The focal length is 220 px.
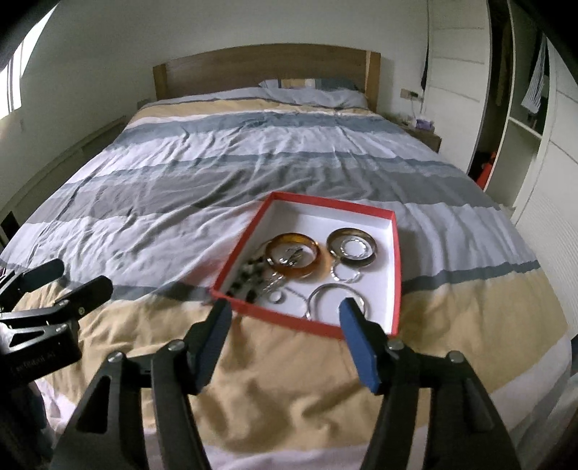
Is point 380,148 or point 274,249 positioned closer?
point 274,249

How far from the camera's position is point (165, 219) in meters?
0.360

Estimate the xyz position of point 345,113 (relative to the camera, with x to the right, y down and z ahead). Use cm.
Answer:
(34.5, -75.3, 109.8)

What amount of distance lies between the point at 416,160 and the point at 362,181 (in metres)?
0.301

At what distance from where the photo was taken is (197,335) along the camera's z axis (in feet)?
0.259

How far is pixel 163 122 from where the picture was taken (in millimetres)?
1035

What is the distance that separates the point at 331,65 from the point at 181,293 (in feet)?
5.901

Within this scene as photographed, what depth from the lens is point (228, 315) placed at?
107 mm

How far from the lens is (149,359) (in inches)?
2.57

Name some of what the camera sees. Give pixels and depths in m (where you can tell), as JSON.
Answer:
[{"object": "dark bangle", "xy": [352, 247]}, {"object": "wooden headboard", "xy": [267, 69], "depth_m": 1.291}, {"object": "bedside table", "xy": [423, 134], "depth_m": 1.323}, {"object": "amber bangle", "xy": [297, 257]}]

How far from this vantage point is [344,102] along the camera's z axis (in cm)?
121.6

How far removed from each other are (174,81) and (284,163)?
1650 millimetres

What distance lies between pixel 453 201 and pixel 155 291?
1.983 feet

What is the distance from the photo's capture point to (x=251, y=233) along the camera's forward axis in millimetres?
313

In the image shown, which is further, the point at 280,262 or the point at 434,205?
the point at 434,205

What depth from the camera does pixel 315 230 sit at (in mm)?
345

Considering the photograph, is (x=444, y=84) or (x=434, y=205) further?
(x=444, y=84)

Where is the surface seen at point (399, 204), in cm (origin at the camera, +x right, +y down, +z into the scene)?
(22.4, -7.6, 39.1)
